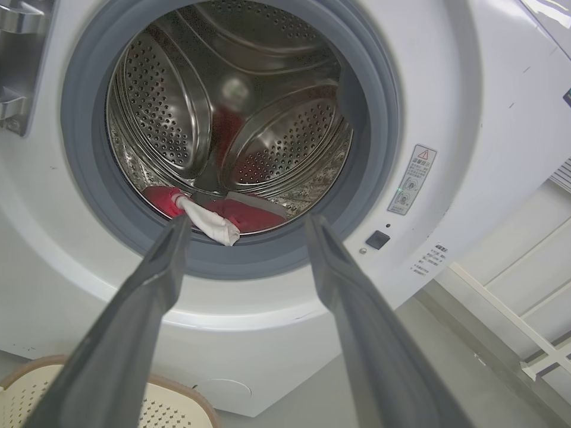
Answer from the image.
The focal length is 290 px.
the spot at (272,72) depth from viewpoint = 60.8 cm
the spot at (266,377) depth from viewpoint = 50.1 cm
the spot at (44,231) depth from viewpoint = 31.6 cm
the spot at (539,24) depth from viewpoint = 25.3 cm
